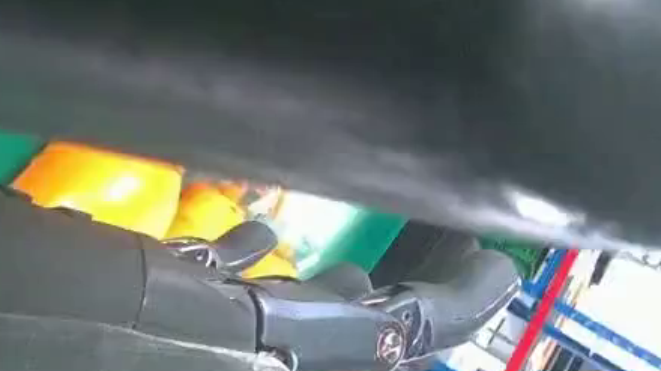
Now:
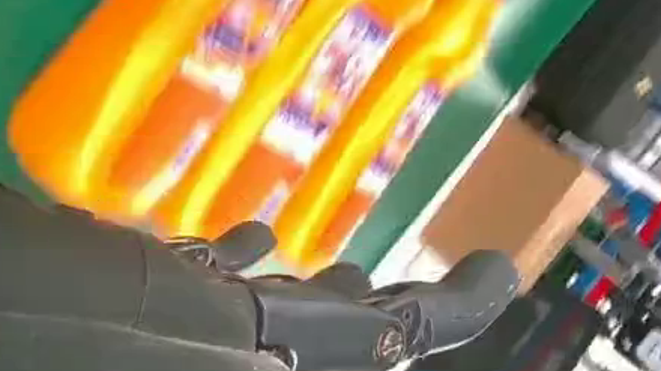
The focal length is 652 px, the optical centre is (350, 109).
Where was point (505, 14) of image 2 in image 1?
[312, 260]
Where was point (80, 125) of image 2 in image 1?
out of view
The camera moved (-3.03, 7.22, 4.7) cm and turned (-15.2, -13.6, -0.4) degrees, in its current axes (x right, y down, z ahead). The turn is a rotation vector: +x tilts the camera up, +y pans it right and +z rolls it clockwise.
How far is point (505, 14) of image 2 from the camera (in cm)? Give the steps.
In image 1: (312, 260)
Lens distortion: small
Without the rotation = (312, 260) rotated by (15.2, 13.6, 0.4) degrees = (468, 85)
Shift in y = 85 - 14 = 71 px
Pixels from centre = 85 - 109 = -24 px
Depth = (focal length * move down - pixels from centre * move ahead) / shift = (652 * 7.22 - (-24) * 4.7) / 71 = (4707.44 - (-112.8)) / 71 = 4820.24 / 71 = 67.9 cm
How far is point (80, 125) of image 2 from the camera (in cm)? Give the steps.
In image 1: out of view, so can't triangulate
Depth: about 28.2 cm
